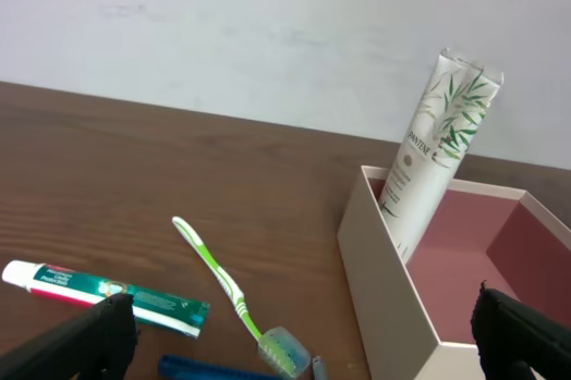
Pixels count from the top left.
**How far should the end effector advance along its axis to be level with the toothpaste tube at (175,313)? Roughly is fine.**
12 centimeters.

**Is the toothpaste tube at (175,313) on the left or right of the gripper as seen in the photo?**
Left.

